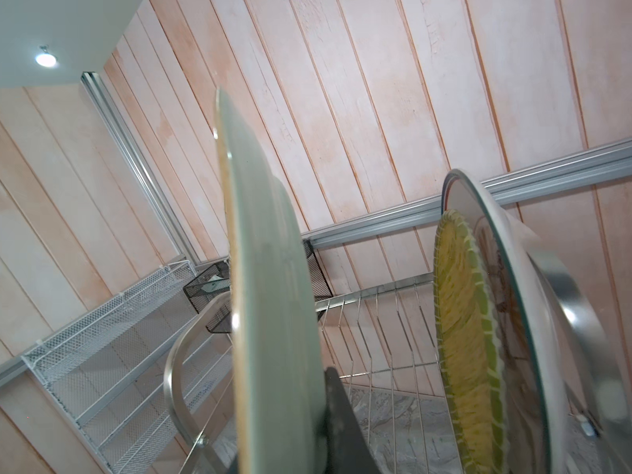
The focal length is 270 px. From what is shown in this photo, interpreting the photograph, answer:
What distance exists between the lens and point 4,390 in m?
0.467

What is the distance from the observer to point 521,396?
4.76 inches

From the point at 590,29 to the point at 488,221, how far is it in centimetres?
33.1

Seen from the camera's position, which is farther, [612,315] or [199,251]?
[199,251]

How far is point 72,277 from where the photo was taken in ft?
1.904

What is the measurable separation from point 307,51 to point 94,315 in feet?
2.190

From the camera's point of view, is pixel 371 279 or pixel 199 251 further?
pixel 199 251

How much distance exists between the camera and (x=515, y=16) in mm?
316

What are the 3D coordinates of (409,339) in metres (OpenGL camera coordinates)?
(0.190, -0.198, -0.565)

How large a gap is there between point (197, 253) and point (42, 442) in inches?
19.06

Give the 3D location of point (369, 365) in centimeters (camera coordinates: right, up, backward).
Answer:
(12.5, -28.7, -64.7)

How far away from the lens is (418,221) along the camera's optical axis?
0.423 metres

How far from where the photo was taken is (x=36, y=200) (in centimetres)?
55.3

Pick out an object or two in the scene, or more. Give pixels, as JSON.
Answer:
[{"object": "green plate", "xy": [267, 287]}, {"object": "yellow plate", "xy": [464, 348]}]

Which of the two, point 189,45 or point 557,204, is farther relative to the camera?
point 189,45

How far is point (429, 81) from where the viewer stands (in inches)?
14.84

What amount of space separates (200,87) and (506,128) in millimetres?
563

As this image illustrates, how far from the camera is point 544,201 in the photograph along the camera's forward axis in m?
0.373
